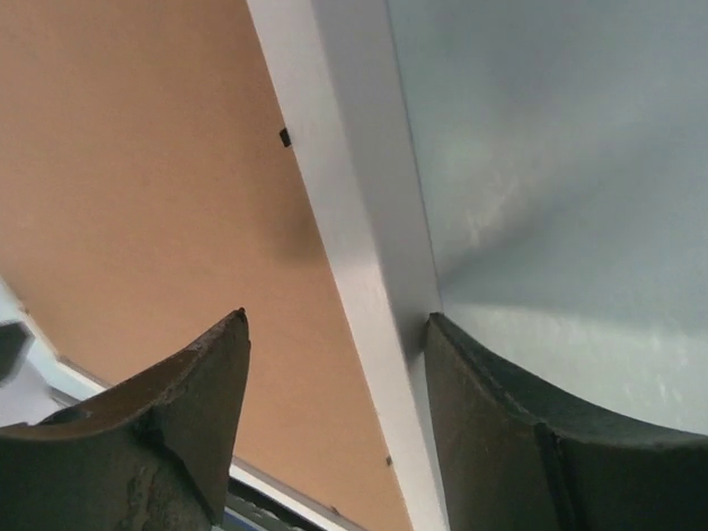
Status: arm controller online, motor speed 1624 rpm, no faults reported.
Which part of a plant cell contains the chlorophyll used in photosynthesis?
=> Chlorophyll is contained in the chloroplasts.
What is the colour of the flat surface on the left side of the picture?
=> Light brown or tan.
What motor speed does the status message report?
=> The reported motor speed is 1624 rpm.
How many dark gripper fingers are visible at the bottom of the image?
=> There are two dark gripper fingers visible.
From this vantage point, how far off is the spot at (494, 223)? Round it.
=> about 13 centimeters
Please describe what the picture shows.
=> The picture shows two dark gripper fingers in front of a flat brown panel and a pale, glossy greyish surface, with a white strip running between them.
